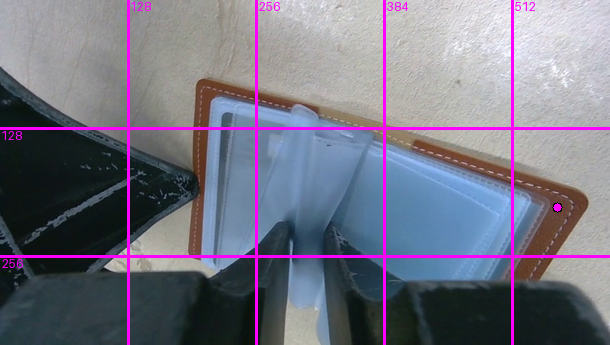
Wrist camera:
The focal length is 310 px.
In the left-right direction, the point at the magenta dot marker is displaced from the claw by 4 inches right.
